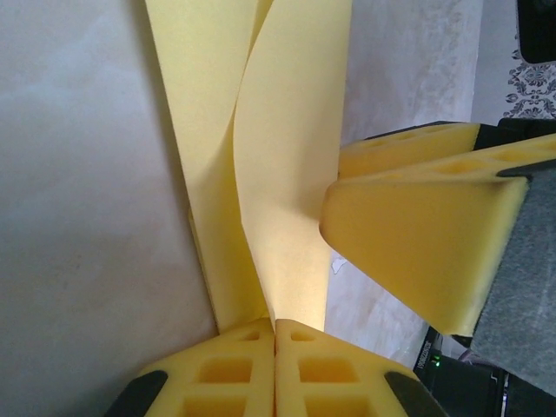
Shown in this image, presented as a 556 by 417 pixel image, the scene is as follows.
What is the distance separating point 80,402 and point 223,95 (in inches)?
2.58

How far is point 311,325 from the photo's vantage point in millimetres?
114

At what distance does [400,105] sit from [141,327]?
0.179 meters

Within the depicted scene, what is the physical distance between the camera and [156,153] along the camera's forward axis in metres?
0.067

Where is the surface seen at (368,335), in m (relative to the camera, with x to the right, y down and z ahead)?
(0.057, 0.073, 0.201)

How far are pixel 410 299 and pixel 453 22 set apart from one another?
1.007ft

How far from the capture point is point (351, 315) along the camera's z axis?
171 mm

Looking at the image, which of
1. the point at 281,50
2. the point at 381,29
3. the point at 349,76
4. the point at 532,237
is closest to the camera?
the point at 532,237

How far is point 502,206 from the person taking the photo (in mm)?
61

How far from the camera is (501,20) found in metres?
0.474

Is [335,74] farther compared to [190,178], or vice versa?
[335,74]

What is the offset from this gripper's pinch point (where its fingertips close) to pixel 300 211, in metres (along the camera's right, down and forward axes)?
(0.007, -0.034, 0.005)

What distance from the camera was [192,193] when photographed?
2.87 inches

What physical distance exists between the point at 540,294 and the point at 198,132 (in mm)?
76

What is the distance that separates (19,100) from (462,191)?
0.242 feet

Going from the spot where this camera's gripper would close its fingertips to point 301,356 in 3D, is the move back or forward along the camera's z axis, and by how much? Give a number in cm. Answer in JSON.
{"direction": "back", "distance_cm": 2.3}

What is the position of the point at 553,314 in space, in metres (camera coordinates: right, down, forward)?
(0.056, 0.021, 0.068)

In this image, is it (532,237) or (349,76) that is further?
(349,76)

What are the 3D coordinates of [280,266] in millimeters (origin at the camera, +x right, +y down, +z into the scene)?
(2, 15, 97)

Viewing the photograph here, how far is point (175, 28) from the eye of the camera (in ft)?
0.208

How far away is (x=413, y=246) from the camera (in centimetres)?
7.1

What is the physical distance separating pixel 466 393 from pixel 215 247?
0.380m

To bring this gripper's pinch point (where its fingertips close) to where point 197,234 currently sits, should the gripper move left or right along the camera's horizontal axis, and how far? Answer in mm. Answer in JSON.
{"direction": "left", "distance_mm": 17}

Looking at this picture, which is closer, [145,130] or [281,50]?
[145,130]

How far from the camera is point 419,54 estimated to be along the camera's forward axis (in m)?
0.211

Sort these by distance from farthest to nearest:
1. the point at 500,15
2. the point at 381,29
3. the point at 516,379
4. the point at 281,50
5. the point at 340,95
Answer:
the point at 500,15 > the point at 516,379 > the point at 381,29 > the point at 340,95 > the point at 281,50

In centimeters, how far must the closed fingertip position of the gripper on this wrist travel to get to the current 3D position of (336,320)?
7.0
